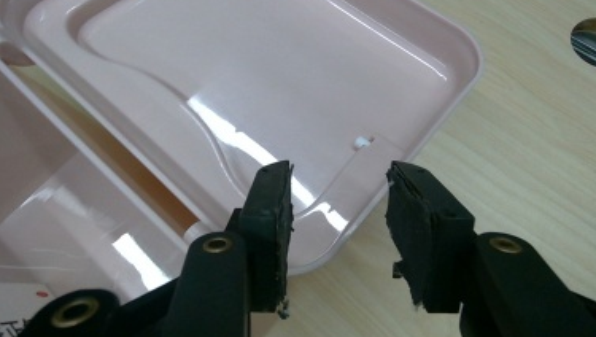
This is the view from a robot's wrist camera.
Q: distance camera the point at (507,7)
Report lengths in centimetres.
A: 29.4 cm
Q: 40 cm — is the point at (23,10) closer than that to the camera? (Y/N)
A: Y
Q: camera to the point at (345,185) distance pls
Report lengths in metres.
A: 0.155 m
